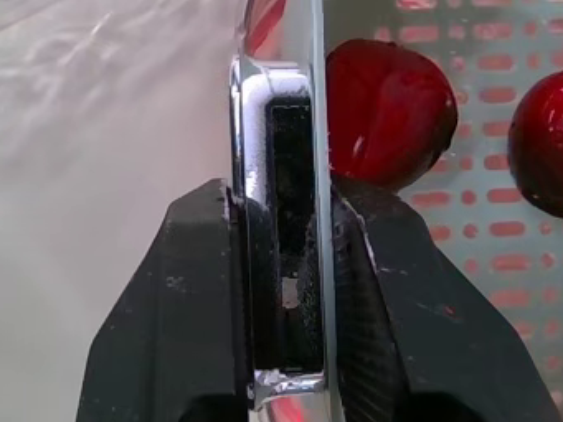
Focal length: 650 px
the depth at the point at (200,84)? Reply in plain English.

From where the picture was taken, the point at (200,84) is about 21.4 cm away.

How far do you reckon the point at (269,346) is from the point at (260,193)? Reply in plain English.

The point at (269,346) and the point at (260,193) sit about 1.9 cm from each other.

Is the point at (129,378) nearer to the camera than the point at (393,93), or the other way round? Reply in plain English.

Between the point at (129,378) and the point at (393,93), the nearer to the camera turns out to be the point at (129,378).

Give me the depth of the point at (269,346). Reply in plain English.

The point at (269,346) sits 8.3 cm from the camera.

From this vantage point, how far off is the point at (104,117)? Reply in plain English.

From the lens, the point at (104,117) is about 21.0 cm away.

